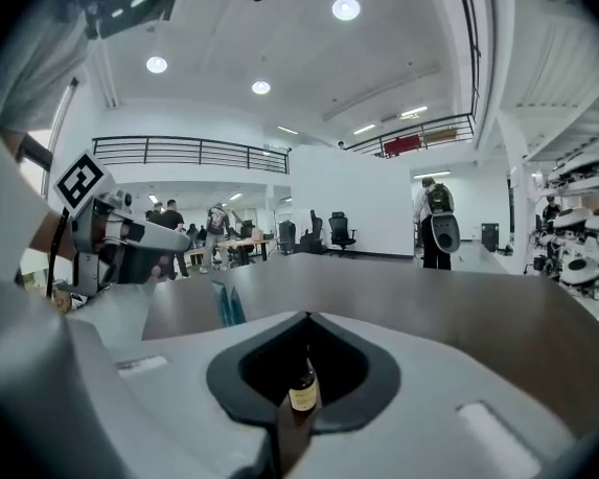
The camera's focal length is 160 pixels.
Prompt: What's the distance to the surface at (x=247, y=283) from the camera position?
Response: The camera is 543mm from the surface at (x=247, y=283).

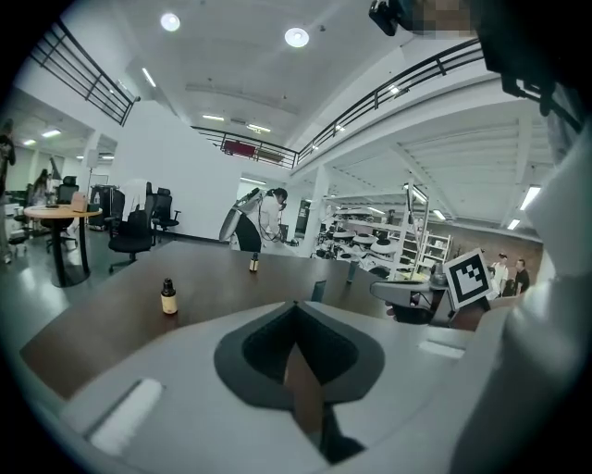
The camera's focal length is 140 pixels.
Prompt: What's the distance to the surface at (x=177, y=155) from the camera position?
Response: The camera is 2544mm from the surface at (x=177, y=155).

